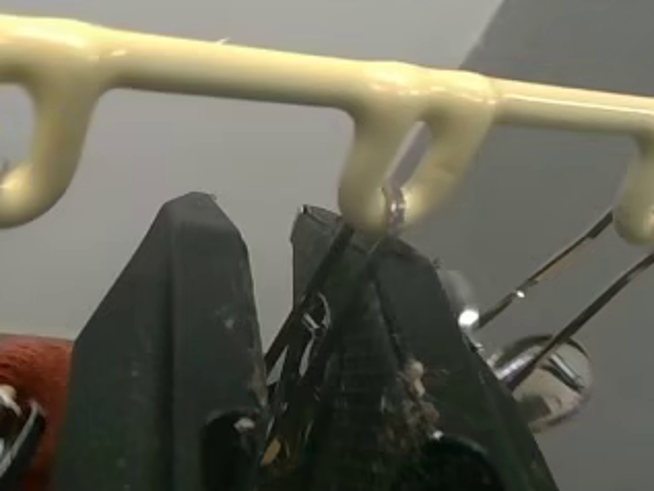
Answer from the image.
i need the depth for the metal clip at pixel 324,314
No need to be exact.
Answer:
8 centimeters
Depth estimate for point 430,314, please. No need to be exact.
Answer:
8 centimeters
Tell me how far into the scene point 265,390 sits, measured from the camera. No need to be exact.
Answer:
7 centimeters
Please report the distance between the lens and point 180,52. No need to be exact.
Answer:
8 centimeters
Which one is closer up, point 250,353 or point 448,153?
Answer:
point 250,353
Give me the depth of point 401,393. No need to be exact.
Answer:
7 centimeters
